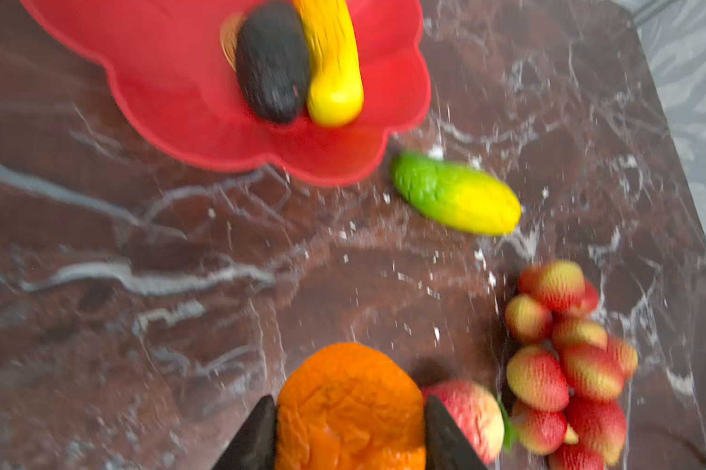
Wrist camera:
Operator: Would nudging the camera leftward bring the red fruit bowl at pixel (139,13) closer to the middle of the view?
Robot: Yes
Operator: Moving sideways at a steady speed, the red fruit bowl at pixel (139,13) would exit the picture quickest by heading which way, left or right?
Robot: Left
